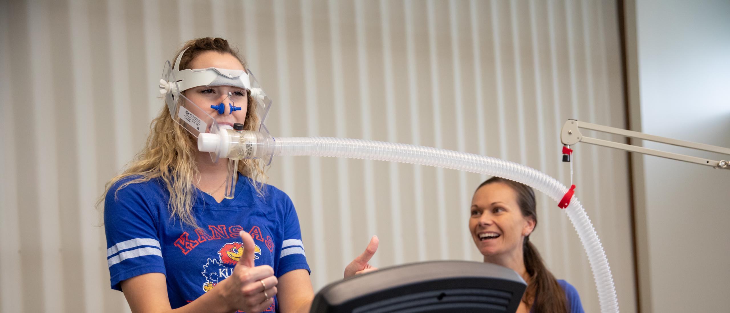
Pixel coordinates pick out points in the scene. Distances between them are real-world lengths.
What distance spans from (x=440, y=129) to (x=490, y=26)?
710 millimetres

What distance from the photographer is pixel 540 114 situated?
3.31 metres

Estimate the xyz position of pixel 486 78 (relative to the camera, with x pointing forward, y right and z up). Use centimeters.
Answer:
(321, 71, 46)

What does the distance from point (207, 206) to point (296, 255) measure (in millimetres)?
291

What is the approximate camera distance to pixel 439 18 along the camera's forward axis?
3.09m

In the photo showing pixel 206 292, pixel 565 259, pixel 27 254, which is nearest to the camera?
pixel 206 292

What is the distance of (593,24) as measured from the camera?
137 inches

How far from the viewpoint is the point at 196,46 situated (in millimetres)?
1582

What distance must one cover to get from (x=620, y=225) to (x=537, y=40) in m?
1.27

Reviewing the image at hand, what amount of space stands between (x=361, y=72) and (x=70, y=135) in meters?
1.40

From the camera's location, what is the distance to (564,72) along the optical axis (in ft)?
11.2

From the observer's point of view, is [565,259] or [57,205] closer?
[57,205]

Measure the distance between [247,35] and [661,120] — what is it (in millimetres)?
2562

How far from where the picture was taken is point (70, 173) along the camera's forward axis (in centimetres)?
232

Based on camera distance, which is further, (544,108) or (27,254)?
(544,108)

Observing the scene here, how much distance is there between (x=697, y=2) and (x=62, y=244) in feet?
12.7

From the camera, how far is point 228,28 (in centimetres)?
263

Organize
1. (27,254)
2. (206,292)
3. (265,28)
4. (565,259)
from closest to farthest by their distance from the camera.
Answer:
(206,292) → (27,254) → (265,28) → (565,259)

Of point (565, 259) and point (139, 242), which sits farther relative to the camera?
point (565, 259)

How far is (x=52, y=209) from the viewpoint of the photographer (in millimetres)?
2285

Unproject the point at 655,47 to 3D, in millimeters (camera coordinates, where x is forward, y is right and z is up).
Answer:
(3451, 1829, 684)

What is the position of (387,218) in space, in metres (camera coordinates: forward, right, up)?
(2.89, 0.12, -0.33)

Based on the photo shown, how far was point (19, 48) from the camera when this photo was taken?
2.28 m
